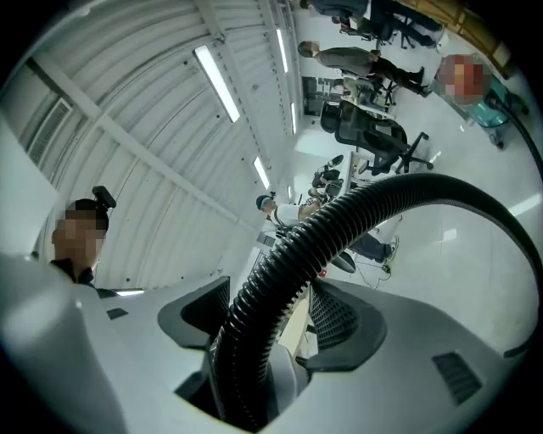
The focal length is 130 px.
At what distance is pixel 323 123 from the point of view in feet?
3.344

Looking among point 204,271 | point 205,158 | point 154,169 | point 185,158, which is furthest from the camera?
point 204,271

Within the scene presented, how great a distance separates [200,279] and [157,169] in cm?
269.0

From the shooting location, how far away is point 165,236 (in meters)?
1.738

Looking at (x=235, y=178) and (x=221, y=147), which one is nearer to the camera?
(x=221, y=147)

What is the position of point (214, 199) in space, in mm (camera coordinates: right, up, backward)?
(-1157, 294, -2578)

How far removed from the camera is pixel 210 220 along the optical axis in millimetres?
2658

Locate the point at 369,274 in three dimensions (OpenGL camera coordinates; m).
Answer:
(1.367, -0.829, -1.385)

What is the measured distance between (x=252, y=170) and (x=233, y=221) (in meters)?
1.528

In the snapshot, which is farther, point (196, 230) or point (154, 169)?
point (196, 230)

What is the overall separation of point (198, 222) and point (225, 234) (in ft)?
3.278

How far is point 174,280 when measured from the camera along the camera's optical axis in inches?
80.80

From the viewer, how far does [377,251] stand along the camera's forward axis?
1.163 metres

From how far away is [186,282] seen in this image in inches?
92.78

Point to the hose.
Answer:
[339,225]

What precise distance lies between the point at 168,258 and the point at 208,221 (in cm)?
107.3

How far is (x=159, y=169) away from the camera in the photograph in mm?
1268

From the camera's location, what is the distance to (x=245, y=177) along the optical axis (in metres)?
3.342
